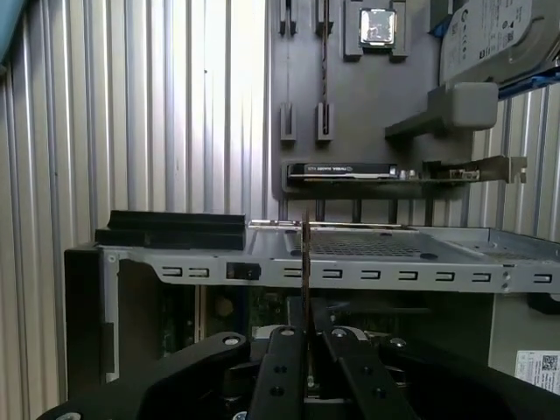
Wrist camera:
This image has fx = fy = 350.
### Checking: how far is pixel column 468, row 140 from my camera right now, in centimetres?
35.8 cm

### Checking: how far is pixel column 24, row 393 from my camera right now, in centimetres?
37.1 cm

### Checking: how far is pixel column 72, row 384 from my camera right now, in centimetres?
20.2 cm

